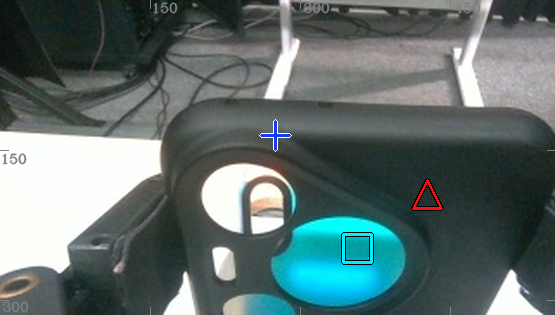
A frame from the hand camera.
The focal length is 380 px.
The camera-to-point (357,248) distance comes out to 0.08 metres.
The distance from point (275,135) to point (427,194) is 0.03 metres.
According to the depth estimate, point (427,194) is 0.07 metres from the camera.
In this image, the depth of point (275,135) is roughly 0.07 metres.
